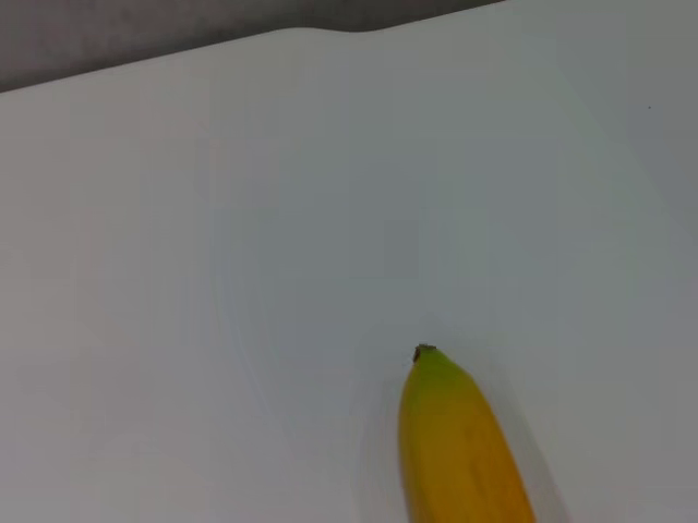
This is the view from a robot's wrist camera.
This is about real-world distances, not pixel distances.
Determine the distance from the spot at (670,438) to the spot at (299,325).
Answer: 16.7 centimetres
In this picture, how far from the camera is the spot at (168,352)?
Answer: 32.0 centimetres
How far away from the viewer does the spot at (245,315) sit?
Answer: 32.6 centimetres
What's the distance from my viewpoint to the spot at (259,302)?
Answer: 32.8 centimetres
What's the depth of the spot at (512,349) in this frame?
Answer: 30.1 centimetres
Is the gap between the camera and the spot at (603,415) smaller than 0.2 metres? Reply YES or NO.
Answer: NO
